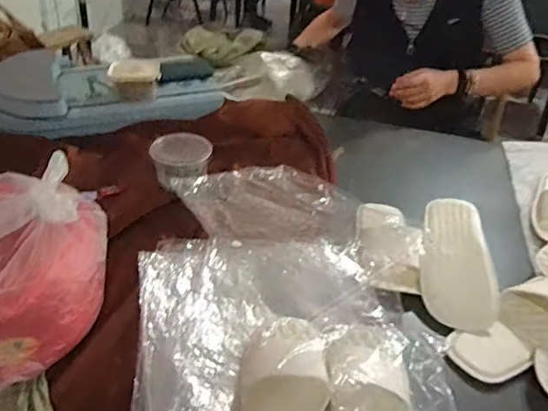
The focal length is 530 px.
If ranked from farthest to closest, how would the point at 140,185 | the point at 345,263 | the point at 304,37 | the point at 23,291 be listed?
1. the point at 304,37
2. the point at 140,185
3. the point at 345,263
4. the point at 23,291

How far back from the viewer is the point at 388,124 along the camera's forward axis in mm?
1508

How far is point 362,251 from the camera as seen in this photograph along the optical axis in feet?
2.64

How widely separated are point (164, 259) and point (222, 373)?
19.6cm

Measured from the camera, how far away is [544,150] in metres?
1.19

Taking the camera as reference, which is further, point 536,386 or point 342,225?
point 342,225

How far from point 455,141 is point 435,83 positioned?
0.16 m

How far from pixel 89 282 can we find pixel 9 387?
6.00 inches

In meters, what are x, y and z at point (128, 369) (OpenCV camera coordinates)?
(-0.179, 0.202, 0.638)

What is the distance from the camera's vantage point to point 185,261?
0.78 metres

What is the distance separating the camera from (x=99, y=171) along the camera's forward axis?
3.225ft

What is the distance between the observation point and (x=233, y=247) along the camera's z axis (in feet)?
2.66

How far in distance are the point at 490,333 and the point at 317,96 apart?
0.93 meters

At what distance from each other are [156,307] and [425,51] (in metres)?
1.04

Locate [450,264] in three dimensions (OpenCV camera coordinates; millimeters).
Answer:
(255, 86, 798)

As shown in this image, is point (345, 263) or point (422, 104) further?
point (422, 104)

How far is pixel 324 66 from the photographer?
1503mm

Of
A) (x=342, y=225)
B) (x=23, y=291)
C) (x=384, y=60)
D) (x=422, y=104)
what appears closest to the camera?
(x=23, y=291)

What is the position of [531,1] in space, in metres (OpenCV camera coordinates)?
(0.977, -0.779, 2.130)

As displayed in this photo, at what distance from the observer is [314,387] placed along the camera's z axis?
2.004 feet

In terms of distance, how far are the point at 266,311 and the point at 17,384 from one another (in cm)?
32.6

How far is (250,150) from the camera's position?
1.10m

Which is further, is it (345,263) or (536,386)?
(345,263)
